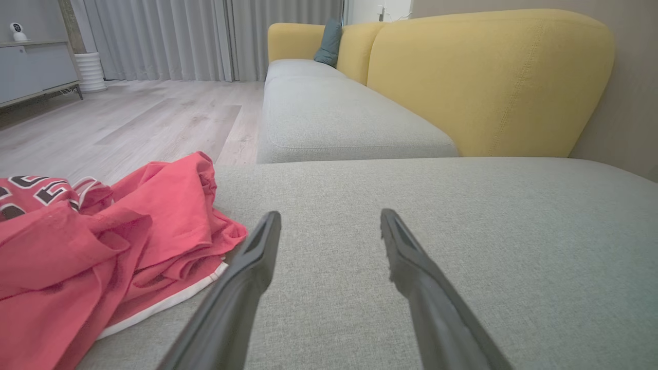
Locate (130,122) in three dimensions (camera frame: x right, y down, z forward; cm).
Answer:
(-141.6, -53.0, 174.4)

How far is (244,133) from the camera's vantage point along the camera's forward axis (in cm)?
166.1

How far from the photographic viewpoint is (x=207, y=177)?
260 mm

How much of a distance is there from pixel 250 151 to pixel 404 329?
1365 millimetres

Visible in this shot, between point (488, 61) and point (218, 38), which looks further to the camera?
point (218, 38)

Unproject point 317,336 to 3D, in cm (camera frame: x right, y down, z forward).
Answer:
(-0.8, 10.7, 18.9)

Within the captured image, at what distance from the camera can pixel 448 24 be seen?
2.780 feet

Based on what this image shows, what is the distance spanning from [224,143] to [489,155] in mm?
1342

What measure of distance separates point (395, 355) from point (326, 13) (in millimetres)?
3892

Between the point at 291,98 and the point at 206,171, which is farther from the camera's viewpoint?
the point at 291,98

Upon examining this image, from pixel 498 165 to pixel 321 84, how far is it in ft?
3.10

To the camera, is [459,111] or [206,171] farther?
[459,111]

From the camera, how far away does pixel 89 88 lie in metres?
2.43

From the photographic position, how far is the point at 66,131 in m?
1.55

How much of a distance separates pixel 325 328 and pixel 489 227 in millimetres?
232

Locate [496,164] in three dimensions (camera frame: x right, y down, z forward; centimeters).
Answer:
(32.3, -6.1, 47.7)

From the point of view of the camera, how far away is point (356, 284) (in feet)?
0.74

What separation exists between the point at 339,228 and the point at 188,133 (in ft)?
5.45

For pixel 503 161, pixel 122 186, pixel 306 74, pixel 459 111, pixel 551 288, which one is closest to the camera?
pixel 551 288

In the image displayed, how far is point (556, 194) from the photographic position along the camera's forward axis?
37.5 centimetres

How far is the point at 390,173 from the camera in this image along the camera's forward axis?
41.9cm

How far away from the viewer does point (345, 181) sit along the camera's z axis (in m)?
0.39

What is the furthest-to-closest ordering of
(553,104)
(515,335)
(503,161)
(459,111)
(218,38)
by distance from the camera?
(218,38)
(459,111)
(553,104)
(503,161)
(515,335)
